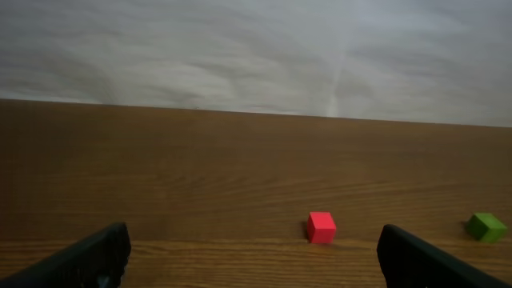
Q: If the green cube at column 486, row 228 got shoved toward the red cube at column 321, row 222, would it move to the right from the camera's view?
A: no
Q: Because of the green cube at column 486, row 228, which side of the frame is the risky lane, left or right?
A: right
